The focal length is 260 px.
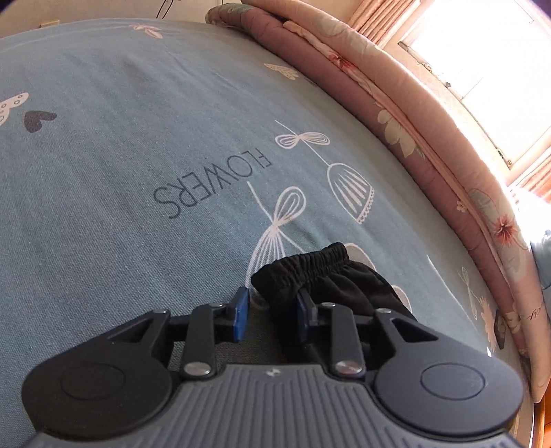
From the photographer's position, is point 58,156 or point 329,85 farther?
point 329,85

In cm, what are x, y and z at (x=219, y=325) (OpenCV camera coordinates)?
(-2.2, 3.8, 10.0)

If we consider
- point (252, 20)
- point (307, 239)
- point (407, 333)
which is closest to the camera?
point (407, 333)

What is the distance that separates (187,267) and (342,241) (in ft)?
0.540

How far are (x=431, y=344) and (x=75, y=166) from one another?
235 mm

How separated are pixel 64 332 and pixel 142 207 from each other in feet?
0.333

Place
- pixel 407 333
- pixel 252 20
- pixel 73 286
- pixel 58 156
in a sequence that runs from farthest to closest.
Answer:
pixel 252 20 → pixel 58 156 → pixel 73 286 → pixel 407 333

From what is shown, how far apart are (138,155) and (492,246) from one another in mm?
772

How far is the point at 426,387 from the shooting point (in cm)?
4.8

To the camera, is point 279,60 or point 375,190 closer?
point 375,190

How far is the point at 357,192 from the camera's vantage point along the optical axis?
0.336m

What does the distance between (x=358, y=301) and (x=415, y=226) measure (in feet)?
0.962

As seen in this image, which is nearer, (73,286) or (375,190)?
(73,286)

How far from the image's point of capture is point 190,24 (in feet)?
1.544

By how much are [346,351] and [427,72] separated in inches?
88.67

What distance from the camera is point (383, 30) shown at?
1372 mm

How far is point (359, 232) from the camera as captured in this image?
0.948 feet

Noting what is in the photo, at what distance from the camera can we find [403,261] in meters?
0.314

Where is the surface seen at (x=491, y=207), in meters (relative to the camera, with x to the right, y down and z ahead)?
(0.537, -0.064, 0.461)

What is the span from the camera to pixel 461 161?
480 mm

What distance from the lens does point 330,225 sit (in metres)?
0.265

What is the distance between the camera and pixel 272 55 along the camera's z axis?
0.575 metres

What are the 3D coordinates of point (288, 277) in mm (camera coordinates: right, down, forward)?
(10, 28, 165)
